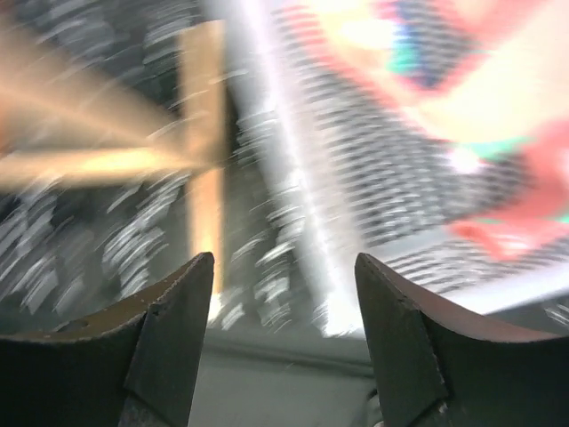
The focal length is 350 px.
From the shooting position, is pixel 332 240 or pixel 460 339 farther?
pixel 332 240

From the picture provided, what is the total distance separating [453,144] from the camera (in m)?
0.330

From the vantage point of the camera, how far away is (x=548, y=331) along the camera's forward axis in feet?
1.080

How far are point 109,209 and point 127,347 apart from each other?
0.365 metres

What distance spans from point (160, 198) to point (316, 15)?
0.821 ft

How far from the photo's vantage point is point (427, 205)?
1.102 ft

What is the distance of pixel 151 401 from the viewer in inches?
3.26

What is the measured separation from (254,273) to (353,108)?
19.6cm

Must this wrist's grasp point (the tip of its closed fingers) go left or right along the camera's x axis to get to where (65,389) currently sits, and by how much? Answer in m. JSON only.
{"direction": "left", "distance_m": 0.034}

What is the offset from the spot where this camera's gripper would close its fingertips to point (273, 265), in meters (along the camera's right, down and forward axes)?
(-0.014, 0.031, 0.216)

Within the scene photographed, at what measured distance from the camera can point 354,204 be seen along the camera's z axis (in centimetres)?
34.5

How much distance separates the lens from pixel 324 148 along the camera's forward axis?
307 mm

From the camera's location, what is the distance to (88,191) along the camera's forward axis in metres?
0.395

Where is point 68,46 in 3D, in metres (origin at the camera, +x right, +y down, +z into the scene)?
(-0.252, -0.196, 0.395)

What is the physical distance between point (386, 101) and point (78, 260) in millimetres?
380

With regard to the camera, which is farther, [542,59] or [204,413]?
[204,413]

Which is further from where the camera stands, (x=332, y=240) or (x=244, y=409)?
(x=244, y=409)

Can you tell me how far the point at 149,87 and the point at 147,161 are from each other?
3.25 inches

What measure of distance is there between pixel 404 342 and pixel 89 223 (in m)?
0.401

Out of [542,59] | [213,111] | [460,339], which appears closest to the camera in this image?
[460,339]

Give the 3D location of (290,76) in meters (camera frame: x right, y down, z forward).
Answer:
(0.002, -0.107, 0.263)

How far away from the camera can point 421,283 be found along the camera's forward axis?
0.279m

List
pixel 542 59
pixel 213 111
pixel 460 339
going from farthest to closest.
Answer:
pixel 213 111, pixel 542 59, pixel 460 339

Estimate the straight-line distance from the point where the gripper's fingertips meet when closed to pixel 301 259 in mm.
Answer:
214

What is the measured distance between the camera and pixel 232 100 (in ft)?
1.205

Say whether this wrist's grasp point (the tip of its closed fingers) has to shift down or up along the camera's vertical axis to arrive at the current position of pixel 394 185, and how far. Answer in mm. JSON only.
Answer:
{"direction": "up", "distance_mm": 50}

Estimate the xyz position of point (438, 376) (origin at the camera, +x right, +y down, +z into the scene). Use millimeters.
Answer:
(30, 32, 70)
